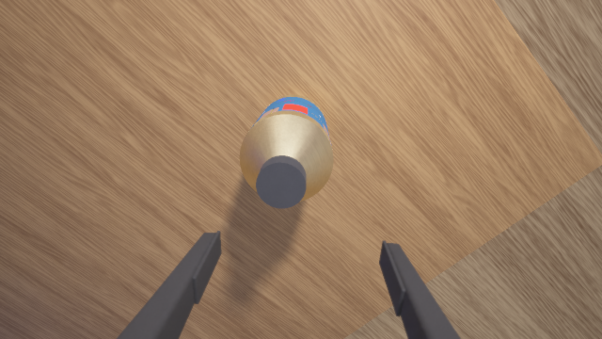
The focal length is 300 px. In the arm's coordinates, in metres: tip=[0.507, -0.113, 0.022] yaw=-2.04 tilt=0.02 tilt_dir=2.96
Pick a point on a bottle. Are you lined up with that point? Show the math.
Bottle: pixel (287, 149)
Where the gripper would land: (304, 161)
Error right in the image ≈ -0.012 m
Error up in the image ≈ 0.008 m
Image right, in the arm's axes = (cos(yaw), sin(yaw)) = (cos(-2.04), sin(-2.04)) = (-0.452, -0.892)
Image up, in the arm's axes = (-sin(yaw), cos(yaw)) = (0.892, -0.452)
Move = error right × image right + error up × image up = -0.012 × (-0.452, -0.892) + 0.008 × (0.892, -0.452) = (0.013, 0.007) m
Target = tip + move = (0.507, -0.113) + (0.013, 0.007) = (0.520, -0.106) m
Distance to move = √(0.013² + 0.007²) = 0.015 m
Lined up (within 0.02 m)? 0.015 < 0.02, so yes
